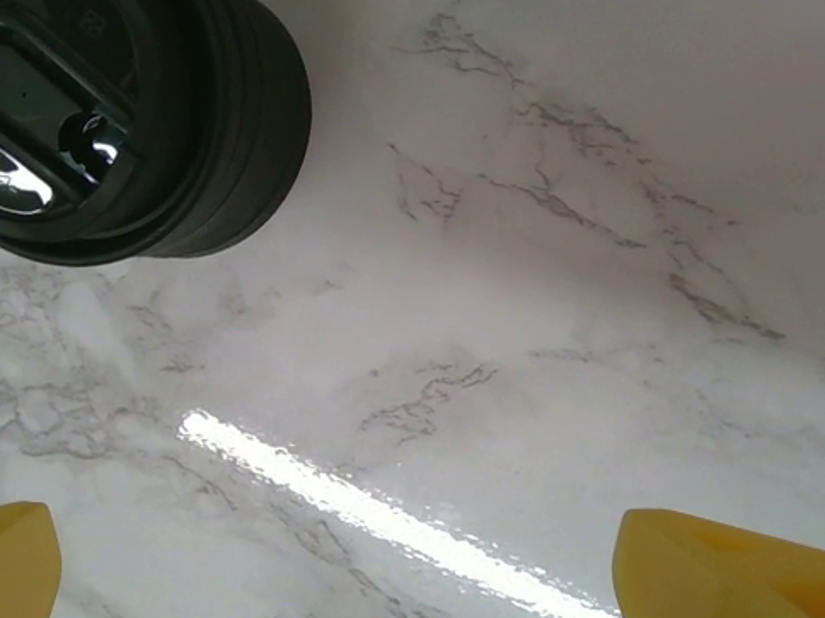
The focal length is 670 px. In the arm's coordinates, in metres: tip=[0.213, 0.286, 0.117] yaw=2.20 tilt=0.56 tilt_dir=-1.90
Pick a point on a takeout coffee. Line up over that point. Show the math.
Takeout coffee: at (94, 72)
Going straight down, the gripper lands at: (462, 413)
Error right in the image ≈ -0.064 m
Error up in the image ≈ 0.081 m
Image right, in the arm's axes = (cos(yaw), sin(yaw)) = (cos(2.20), sin(2.20)) = (-0.589, 0.808)
Image up, in the arm's axes = (-sin(yaw), cos(yaw)) = (-0.808, -0.589)
Move = error right × image right + error up × image up = -0.064 × (-0.589, 0.808) + 0.081 × (-0.808, -0.589) = (-0.028, -0.099) m
New position = tip + move = (0.213, 0.286) + (-0.028, -0.099) = (0.185, 0.187) m
Distance to move = √((-0.028)² + (-0.099)²) = 0.103 m
Lined up already (within 0.02 m)? 0.103 ≥ 0.02, so no
